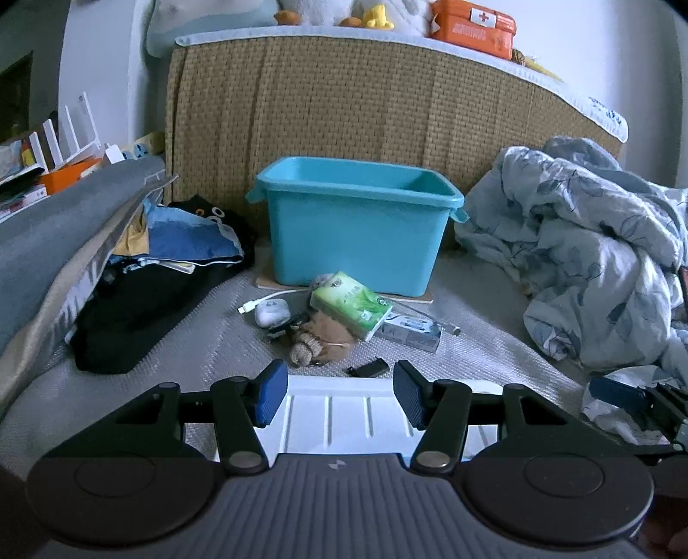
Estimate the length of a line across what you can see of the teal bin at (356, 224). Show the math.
Real size ≈ 22.3 cm
Edges: (269, 217), (443, 234)
Size in pixels = √((443 − 269)² + (234 − 217)²) = 175 px
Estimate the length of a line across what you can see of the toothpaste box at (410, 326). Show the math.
Real size ≈ 3.3 cm
Edges: (405, 344), (413, 317)
Size in pixels = √((413 − 405)² + (344 − 317)²) = 28 px
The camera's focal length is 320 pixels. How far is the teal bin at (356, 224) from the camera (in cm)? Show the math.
Depth = focal length × real size ÷ size in pixels = 320 × 22.3 ÷ 175 = 40.8 cm
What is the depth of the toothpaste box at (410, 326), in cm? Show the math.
Depth = focal length × real size ÷ size in pixels = 320 × 3.3 ÷ 28 = 37.7 cm
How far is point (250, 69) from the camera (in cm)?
49.6
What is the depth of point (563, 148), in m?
0.437
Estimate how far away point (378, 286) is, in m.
0.443
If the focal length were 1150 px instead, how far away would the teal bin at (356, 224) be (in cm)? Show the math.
Depth = focal length × real size ÷ size in pixels = 1150 × 22.3 ÷ 175 = 146.5 cm
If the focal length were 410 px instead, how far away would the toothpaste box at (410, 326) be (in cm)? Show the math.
Depth = focal length × real size ÷ size in pixels = 410 × 3.3 ÷ 28 = 48.3 cm
